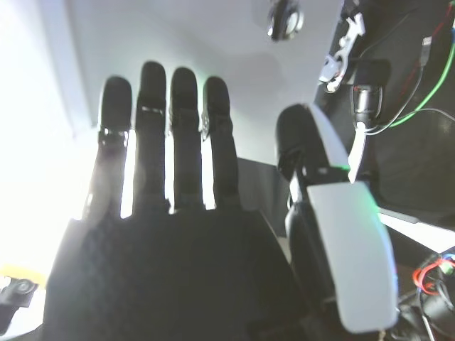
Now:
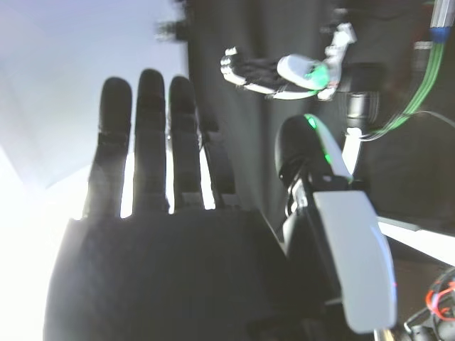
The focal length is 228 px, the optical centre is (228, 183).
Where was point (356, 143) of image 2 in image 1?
[362, 136]
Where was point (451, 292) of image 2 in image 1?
[436, 267]
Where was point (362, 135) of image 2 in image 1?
[366, 129]
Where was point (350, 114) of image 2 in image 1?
[357, 109]
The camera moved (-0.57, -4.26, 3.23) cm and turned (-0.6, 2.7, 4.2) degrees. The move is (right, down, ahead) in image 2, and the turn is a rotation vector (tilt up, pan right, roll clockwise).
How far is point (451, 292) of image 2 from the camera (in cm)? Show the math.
Same point in image 1: (436, 267)
Lens distortion: too large to triangulate
Depth ≈ 24.4 cm
